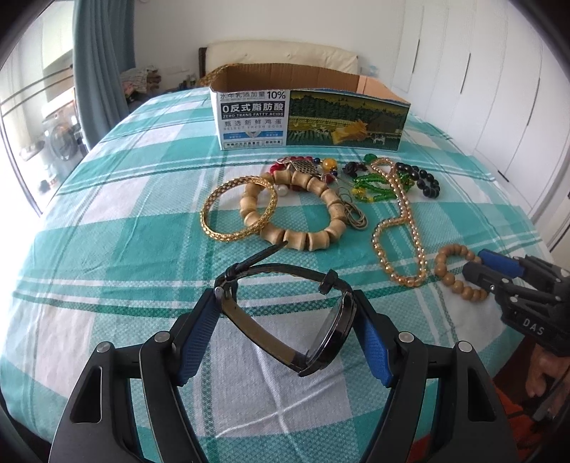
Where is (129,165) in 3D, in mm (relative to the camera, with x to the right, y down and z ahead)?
(-217, -101, 245)

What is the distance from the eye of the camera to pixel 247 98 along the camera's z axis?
0.717 ft

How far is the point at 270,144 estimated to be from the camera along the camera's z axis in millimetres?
274

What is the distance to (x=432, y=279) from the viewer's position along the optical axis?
0.152 meters

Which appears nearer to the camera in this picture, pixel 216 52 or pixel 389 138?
pixel 389 138

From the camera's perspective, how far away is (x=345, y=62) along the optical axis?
6.012ft

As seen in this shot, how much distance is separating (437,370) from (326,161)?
0.225 metres

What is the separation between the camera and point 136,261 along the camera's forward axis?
147 mm

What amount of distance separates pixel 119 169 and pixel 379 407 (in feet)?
1.240

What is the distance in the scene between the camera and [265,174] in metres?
0.197

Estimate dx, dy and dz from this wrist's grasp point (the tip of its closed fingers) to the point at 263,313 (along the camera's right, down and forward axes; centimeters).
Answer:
(-1.2, 1.3, 0.1)

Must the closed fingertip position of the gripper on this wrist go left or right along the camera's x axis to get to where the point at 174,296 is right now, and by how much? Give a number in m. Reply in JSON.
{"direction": "left", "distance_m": 0.073}

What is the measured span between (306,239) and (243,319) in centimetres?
8.0

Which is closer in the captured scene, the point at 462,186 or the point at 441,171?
the point at 462,186

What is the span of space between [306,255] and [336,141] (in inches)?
7.80

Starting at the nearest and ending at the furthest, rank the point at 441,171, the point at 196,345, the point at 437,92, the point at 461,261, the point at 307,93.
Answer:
the point at 196,345
the point at 461,261
the point at 307,93
the point at 441,171
the point at 437,92

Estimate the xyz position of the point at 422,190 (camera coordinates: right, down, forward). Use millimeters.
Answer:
(167, -54, 222)

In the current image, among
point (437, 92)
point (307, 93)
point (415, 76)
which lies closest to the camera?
point (307, 93)

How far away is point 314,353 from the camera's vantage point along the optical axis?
0.271 feet

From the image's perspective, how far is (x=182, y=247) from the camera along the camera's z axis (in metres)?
0.160

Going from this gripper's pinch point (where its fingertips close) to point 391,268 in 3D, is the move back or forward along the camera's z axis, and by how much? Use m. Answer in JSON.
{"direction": "forward", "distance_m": 0.023}

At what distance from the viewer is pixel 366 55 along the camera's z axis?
1873mm

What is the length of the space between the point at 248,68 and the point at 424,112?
8.174 ft

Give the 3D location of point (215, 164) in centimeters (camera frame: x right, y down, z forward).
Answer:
(-8.0, -8.6, 24.3)

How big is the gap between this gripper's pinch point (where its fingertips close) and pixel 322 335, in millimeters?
47

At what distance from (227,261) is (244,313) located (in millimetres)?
59
